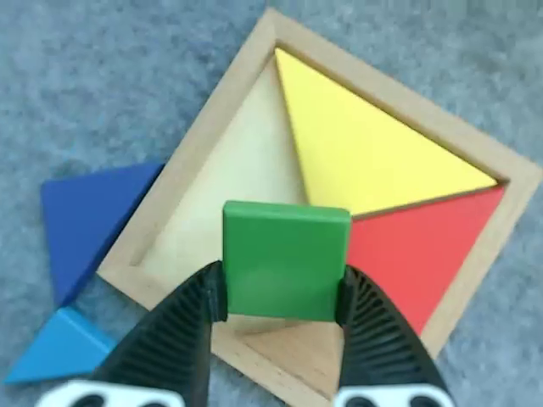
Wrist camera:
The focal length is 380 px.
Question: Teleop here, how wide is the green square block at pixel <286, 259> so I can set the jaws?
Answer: 36 mm

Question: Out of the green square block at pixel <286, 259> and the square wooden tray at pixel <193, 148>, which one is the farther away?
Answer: the square wooden tray

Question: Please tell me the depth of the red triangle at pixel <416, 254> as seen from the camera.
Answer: 139 mm

